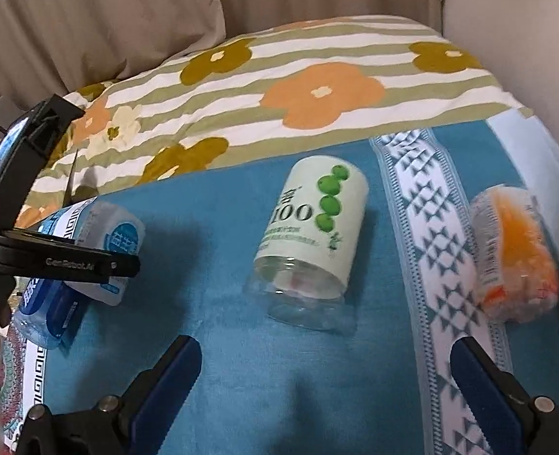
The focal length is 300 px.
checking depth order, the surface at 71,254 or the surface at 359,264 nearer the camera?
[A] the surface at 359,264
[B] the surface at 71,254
[B]

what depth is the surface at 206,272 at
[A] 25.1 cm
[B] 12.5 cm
[A]

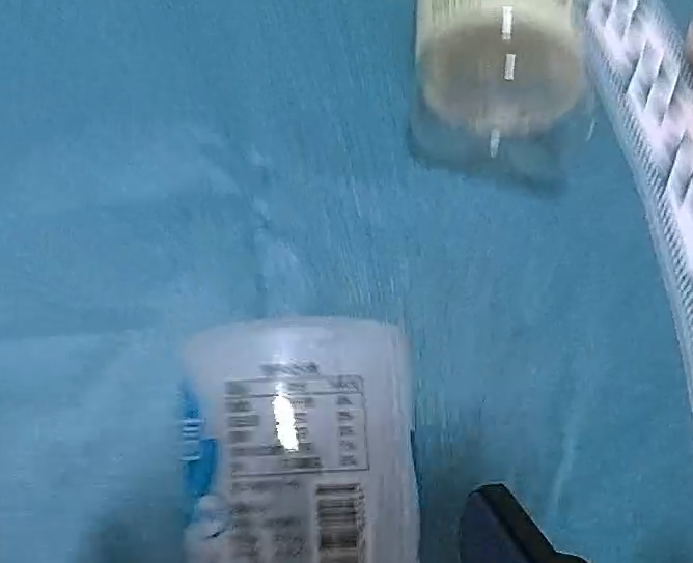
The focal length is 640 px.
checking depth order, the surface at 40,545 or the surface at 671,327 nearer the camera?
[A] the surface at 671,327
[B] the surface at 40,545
[B]

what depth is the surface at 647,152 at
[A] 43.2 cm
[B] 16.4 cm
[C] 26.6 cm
[C]

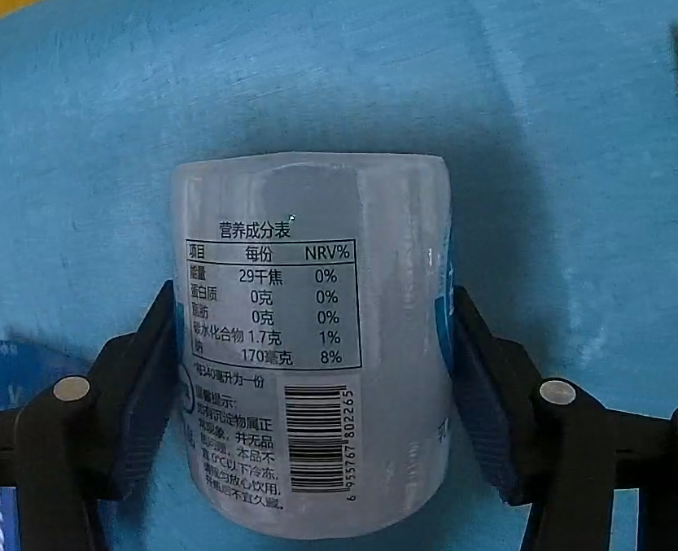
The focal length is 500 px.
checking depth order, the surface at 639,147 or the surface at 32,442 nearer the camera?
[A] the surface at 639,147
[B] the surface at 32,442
[B]

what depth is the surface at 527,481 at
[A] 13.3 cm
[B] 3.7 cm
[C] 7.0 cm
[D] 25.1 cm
[C]

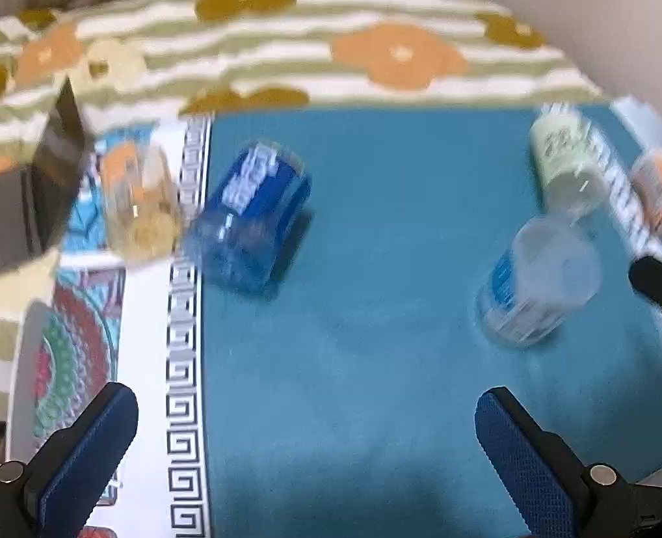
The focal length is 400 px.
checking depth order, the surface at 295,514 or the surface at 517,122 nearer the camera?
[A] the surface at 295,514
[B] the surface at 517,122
[A]

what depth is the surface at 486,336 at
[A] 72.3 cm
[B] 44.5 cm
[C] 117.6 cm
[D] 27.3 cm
[D]

